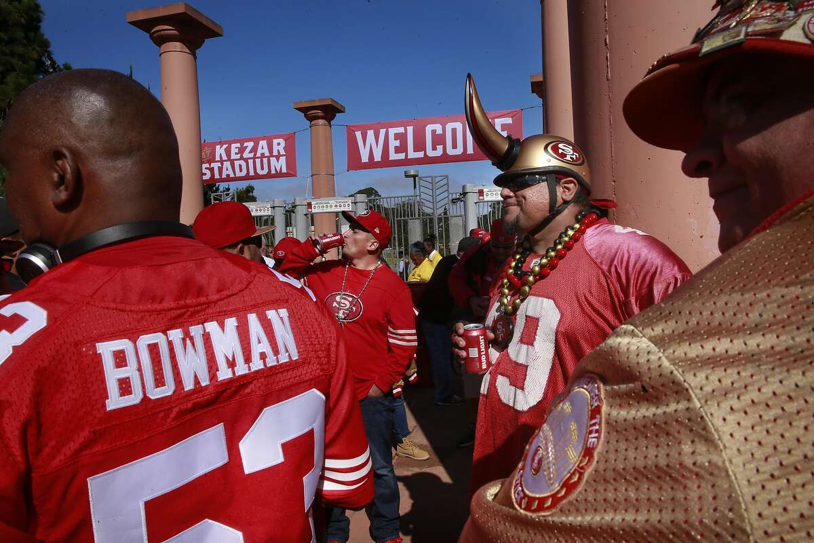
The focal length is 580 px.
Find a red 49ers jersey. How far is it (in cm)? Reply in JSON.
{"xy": [563, 334], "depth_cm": 124.0}
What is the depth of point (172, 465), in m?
0.739
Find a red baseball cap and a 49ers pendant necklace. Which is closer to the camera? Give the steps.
Red baseball cap: at (225, 225), depth ~ 200.5 cm
49ers pendant necklace: at (537, 272), depth ~ 137.8 cm
Depths: 137.8 < 200.5
Answer: 49ers pendant necklace
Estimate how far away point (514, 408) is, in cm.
126.5
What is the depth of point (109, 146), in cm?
78.5
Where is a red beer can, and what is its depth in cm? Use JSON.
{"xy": [476, 349], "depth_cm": 136.4}
